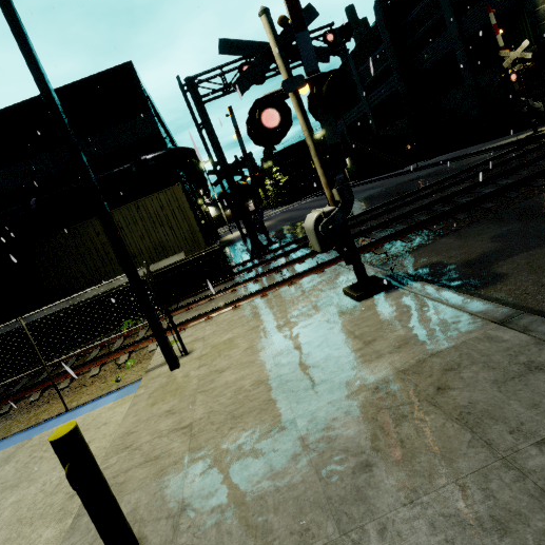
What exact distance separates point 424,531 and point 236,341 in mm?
4653

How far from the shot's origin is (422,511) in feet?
7.72

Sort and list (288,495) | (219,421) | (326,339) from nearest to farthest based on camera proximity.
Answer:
(288,495) → (219,421) → (326,339)

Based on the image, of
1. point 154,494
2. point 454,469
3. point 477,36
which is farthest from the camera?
point 477,36

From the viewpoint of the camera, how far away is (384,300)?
575 centimetres

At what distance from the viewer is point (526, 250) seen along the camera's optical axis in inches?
244

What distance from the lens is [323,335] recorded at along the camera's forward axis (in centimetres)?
538

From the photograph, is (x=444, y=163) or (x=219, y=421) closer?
(x=219, y=421)

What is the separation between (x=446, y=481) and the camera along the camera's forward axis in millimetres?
2489

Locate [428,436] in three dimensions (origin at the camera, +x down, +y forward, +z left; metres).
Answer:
(1.32, 2.89, -1.25)

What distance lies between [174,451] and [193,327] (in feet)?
15.9

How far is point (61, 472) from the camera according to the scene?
4638 mm

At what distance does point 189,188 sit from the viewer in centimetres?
2576

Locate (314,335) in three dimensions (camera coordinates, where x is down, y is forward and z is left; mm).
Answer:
(991, 5488, -654)

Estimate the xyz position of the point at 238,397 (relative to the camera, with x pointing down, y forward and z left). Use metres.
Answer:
(1.65, 4.56, 0.46)

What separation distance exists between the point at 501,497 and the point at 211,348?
5183 mm

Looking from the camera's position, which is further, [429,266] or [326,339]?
[429,266]

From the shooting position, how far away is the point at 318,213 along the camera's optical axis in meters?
5.82

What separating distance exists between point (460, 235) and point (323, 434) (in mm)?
6909

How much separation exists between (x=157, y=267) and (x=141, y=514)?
32.9 feet

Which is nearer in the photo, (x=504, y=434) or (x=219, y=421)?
(x=504, y=434)

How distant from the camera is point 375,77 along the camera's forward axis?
37.7 m

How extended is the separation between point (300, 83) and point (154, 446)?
5.81 meters
